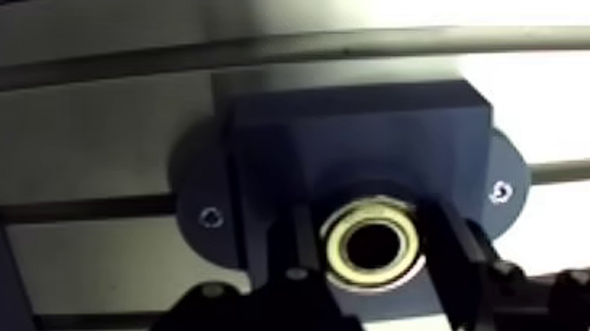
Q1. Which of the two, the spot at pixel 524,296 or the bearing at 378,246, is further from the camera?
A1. the bearing at 378,246

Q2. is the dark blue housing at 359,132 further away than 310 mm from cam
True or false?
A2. false

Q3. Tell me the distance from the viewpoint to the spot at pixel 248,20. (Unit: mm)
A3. roughly 181 mm

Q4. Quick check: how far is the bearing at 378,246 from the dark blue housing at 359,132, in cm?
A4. roughly 3.5 cm

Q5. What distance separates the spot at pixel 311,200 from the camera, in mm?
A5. roughly 182 mm

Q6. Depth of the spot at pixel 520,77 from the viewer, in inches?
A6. roughly 7.6 in

